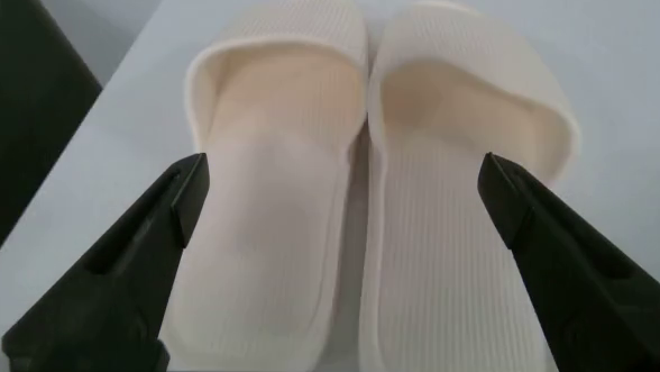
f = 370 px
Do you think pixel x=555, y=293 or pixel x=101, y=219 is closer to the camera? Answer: pixel x=555, y=293
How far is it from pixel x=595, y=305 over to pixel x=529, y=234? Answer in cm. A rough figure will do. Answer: approximately 3 cm
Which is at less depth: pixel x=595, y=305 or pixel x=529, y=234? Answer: pixel x=595, y=305
